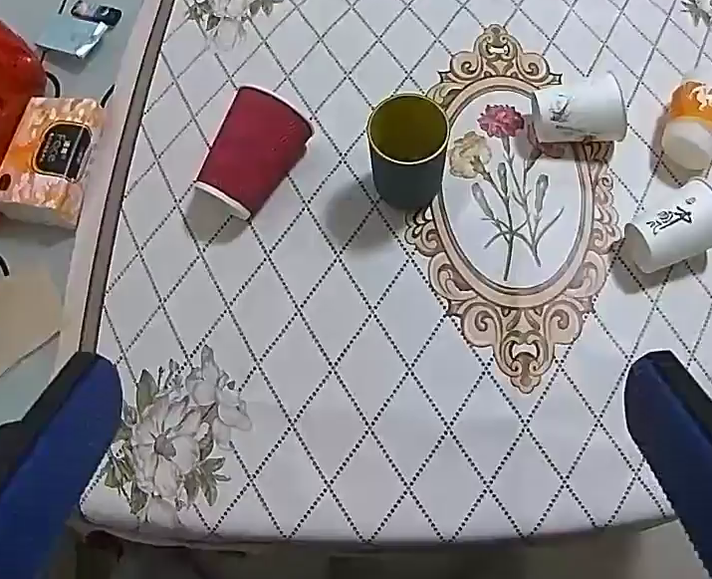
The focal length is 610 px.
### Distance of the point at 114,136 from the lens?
64.4 cm.

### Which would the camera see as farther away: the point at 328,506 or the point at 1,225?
The point at 1,225.

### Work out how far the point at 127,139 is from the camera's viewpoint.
64.2 cm.

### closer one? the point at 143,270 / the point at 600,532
The point at 600,532.

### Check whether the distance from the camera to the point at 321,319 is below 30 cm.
No.

